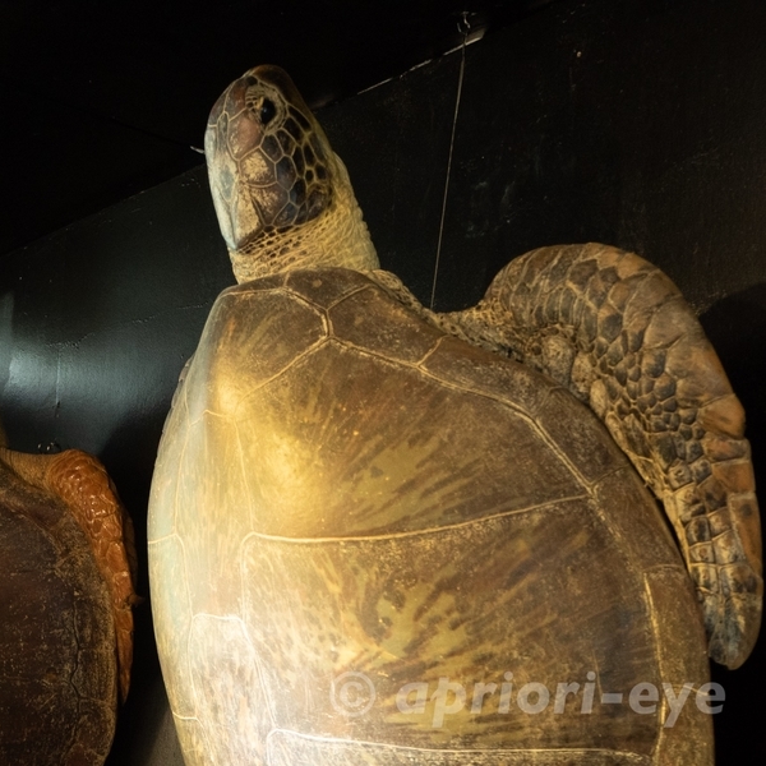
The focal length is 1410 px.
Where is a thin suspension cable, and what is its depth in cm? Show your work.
Position in the image: (450, 156)
Endpoints: (432, 307), (467, 15)
Apparent size = √((467 - 432)² + (307 - 15)²) = 294 px
Actual size ≈ 40.0 cm
Distance = focal length × actual size / apparent size = 1410 × 40.0 / 294 = 191.8 cm
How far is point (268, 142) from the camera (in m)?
1.681
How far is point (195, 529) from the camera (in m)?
1.586
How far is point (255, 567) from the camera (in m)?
1.484
